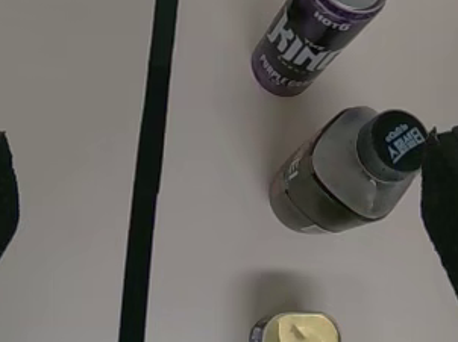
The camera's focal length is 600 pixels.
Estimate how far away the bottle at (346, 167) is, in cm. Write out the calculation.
Actual size: about 6.7 cm
Endpoints: (316, 134), (389, 213)
Size in pixels = sqrt((389 - 316)^2 + (213 - 134)^2) = 108 px
Distance from the camera = focal length * actual size / size in pixels = 600 * 6.7 / 108 = 37.2 cm
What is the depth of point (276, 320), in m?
0.41
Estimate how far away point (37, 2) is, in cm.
48.5
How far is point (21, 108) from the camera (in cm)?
45.4
